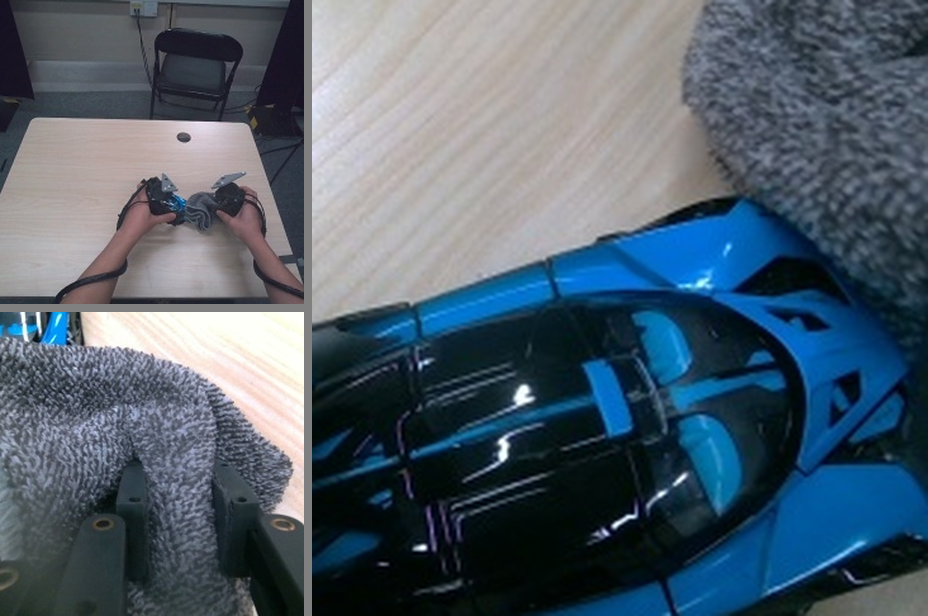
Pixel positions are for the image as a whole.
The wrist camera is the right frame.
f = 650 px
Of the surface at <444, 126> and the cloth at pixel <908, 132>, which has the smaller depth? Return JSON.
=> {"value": "cloth at pixel <908, 132>"}
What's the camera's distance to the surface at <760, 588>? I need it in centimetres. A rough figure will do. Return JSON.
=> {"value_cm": 10}
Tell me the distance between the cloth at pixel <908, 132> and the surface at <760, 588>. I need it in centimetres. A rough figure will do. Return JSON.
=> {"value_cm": 7}
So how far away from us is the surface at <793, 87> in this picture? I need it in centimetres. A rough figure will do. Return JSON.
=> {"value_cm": 12}
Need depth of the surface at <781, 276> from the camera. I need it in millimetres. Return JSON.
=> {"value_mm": 116}
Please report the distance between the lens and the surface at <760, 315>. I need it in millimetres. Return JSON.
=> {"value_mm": 111}
